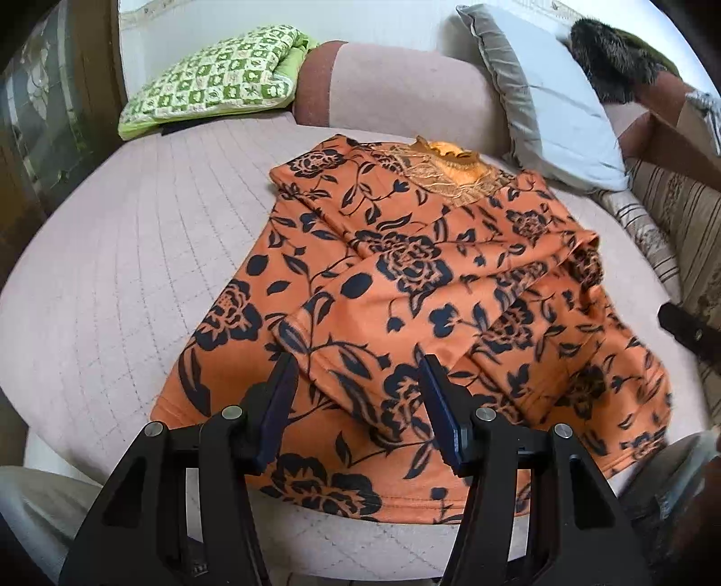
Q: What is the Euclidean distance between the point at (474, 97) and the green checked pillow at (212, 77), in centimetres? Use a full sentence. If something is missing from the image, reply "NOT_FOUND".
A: The estimated distance from the green checked pillow at (212, 77) to the point at (474, 97) is 62.0 cm.
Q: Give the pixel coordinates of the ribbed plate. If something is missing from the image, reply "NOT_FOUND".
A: NOT_FOUND
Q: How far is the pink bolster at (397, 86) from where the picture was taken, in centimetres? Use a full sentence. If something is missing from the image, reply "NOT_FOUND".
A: Along the camera's viewing axis, the pink bolster at (397, 86) is 49.9 cm out.
